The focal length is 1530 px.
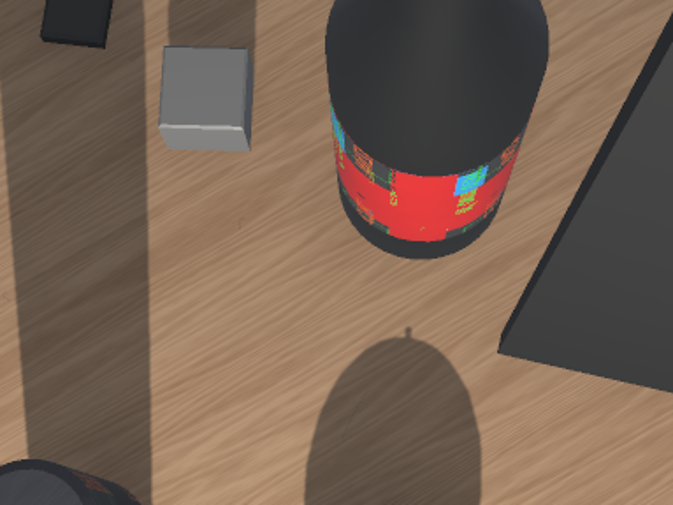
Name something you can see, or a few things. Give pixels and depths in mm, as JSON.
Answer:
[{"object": "bottle", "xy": [434, 62], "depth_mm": 479}, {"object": "block", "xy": [206, 97], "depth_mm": 675}]

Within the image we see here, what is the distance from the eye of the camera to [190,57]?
679 mm

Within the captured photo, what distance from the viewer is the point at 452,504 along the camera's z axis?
0.674 metres

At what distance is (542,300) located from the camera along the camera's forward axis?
45.8cm

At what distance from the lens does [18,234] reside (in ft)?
2.308
